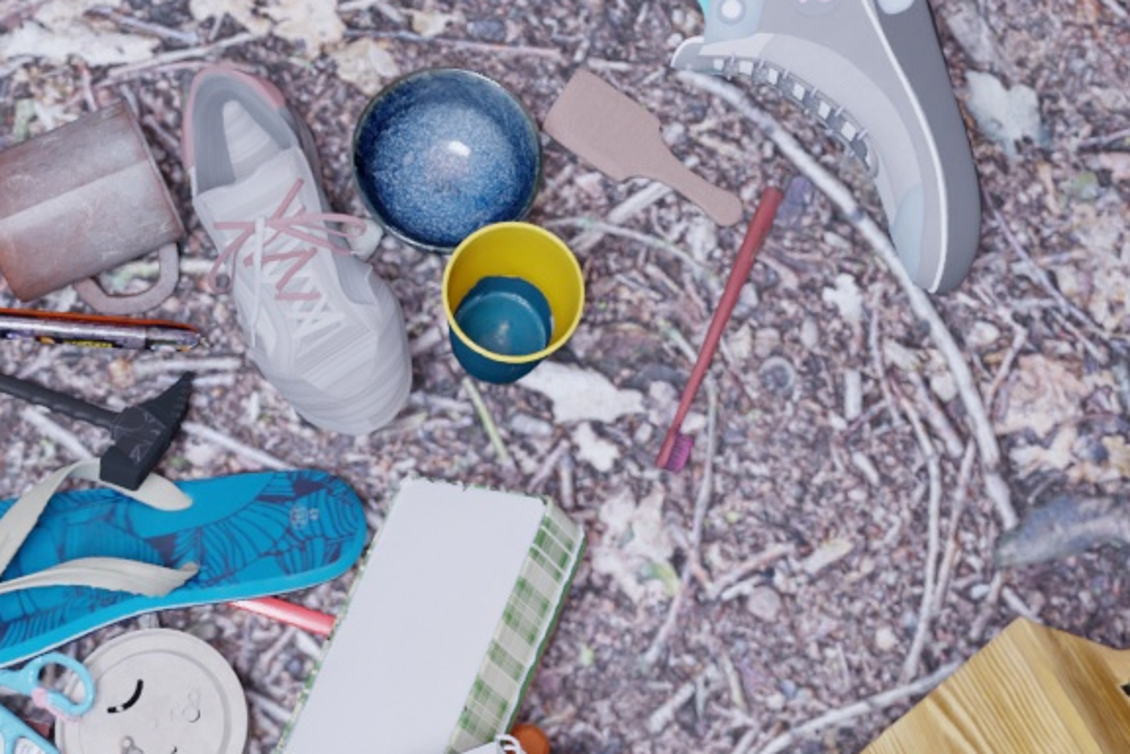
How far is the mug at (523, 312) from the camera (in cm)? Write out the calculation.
Edge pixels: (511, 221), (511, 383)
Actual size across the view ~ 9.3 cm
Size in the image = 383 - 221 = 162 px
Focal length ~ 1800 px
Depth = focal length * actual size / size in the image = 1800 * 9.3 / 162 = 103.3 cm
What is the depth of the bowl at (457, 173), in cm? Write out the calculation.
Edge pixels: (352, 161), (542, 161)
Actual size across the view ~ 11.4 cm
Size in the image = 542 - 352 = 190 px
Depth = focal length * actual size / size in the image = 1800 * 11.4 / 190 = 108.0 cm
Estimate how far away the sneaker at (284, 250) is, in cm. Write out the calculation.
Edge pixels: (222, 64), (363, 435)
Actual size across the view ~ 22.4 cm
Size in the image = sqrt((363 - 222)**2 + (435 - 64)**2) = 397 px
Depth = focal length * actual size / size in the image = 1800 * 22.4 / 397 = 101.6 cm
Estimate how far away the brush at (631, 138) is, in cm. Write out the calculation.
Edge pixels: (558, 94), (738, 222)
Actual size across the view ~ 13.7 cm
Size in the image = sqrt((738 - 558)**2 + (222 - 94)**2) = 221 px
Depth = focal length * actual size / size in the image = 1800 * 13.7 / 221 = 111.6 cm
